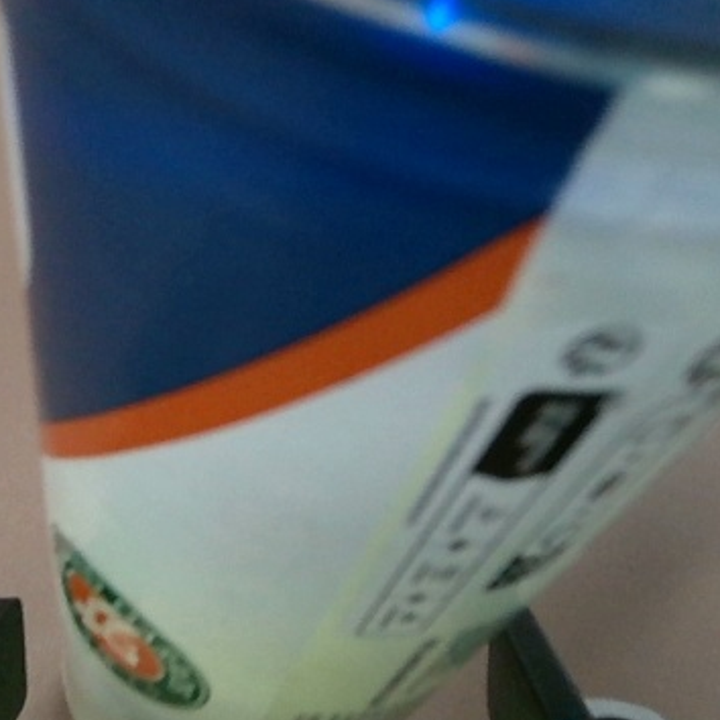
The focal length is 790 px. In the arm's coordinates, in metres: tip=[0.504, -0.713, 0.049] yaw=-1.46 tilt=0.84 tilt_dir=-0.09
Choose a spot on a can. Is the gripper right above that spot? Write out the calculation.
Can: pixel (302, 367)
Spot straight below the gripper: (257, 650)
Error right in the image: about -0.011 m (measured in the arm's xy plane; from this camera angle, the point appears right of the landing spot)
Error up in the image: about -0.013 m (measured in the arm's xy plane; from this camera angle, the point appears above the landing spot)
Image right, in the arm's axes = (cos(yaw), sin(yaw)) = (cos(-1.46), sin(-1.46)) = (0.111, -0.994)
Image up, in the arm's axes = (-sin(yaw), cos(yaw)) = (0.994, 0.111)
Move = error right * image right + error up * image up = -0.011 * (0.111, -0.994) + (-0.013) * (0.994, 0.111) = (-0.014, 0.009) m
Target = tip + move = (0.504, -0.713) + (-0.014, 0.009) = (0.490, -0.704) m
Length of the move = sqrt((-0.014)^2 + 0.009^2) = 0.017 m
Lined up (within 0.02 m)? 0.017 < 0.02, so yes
